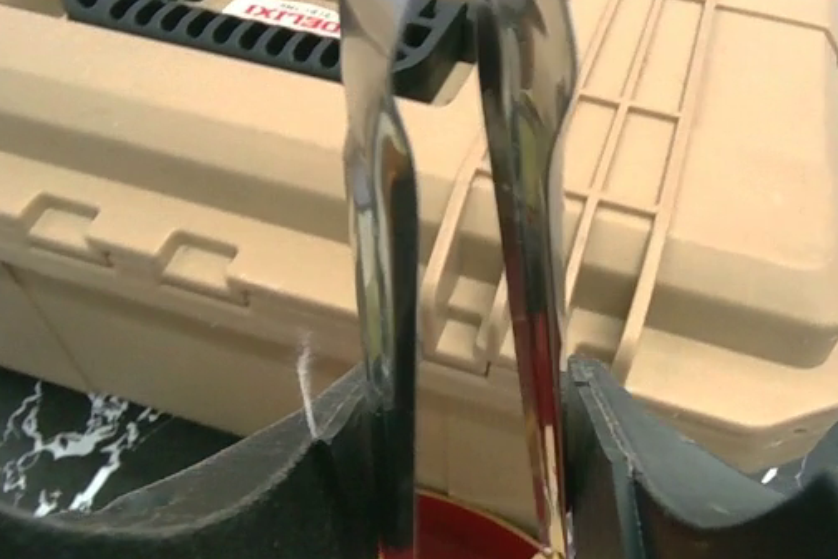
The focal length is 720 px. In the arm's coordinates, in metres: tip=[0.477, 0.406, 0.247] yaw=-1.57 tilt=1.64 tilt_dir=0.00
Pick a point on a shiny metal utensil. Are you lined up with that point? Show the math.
Shiny metal utensil: at (525, 15)
Spot straight below the gripper: (476, 372)
Error right in the picture ≈ 0.005 m
Error up in the picture ≈ -0.004 m
Picture right, in the arm's axes = (cos(yaw), sin(yaw)) = (cos(-1.57), sin(-1.57)) = (0.001, -1.000)
Picture up, in the arm's axes = (-sin(yaw), cos(yaw)) = (1.000, 0.001)
Move = error right · picture right + error up · picture up = 0.005 · (0.001, -1.000) + (-0.004) · (1.000, 0.001) = (-0.004, -0.005) m
Goal = tip + move = (0.477, 0.406) + (-0.004, -0.005) = (0.473, 0.401) m
Distance to move = √((-0.004)² + (-0.005)²) = 0.006 m
Lined up (within 0.02 m)? 0.006 < 0.02, so yes
